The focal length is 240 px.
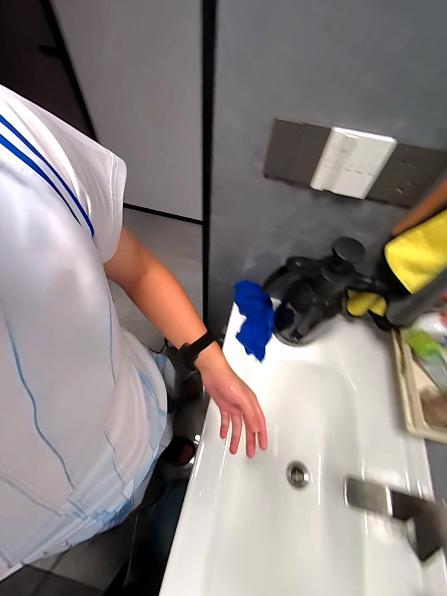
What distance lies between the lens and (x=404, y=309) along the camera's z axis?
1.549ft

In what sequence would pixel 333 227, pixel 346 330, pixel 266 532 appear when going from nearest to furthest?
pixel 333 227 < pixel 266 532 < pixel 346 330

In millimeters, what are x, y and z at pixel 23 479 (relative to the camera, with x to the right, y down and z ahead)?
(-160, 146, 194)

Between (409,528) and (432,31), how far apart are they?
64.7 cm

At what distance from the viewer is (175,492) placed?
1079 millimetres

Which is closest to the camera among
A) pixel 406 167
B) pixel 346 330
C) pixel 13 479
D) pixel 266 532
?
pixel 13 479

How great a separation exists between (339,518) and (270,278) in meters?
0.56

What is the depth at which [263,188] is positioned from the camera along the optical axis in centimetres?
45.2

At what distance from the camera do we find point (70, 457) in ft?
0.83

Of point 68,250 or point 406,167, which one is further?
point 406,167

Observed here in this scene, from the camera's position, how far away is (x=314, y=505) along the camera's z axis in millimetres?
572

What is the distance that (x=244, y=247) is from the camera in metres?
0.57

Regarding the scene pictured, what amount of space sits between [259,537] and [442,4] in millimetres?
854

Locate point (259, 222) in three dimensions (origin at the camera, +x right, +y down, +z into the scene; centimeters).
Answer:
(7.6, -15.9, 50.6)

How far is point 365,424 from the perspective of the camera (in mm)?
596

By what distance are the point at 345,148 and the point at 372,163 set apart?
47 millimetres

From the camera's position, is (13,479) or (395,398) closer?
(13,479)

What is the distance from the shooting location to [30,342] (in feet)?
0.62

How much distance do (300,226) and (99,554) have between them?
5.148ft

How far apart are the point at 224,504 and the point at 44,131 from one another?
0.77 meters

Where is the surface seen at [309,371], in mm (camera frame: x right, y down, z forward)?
(234, 200, 656)

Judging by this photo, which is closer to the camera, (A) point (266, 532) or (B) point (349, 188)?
(B) point (349, 188)

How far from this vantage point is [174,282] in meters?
0.45
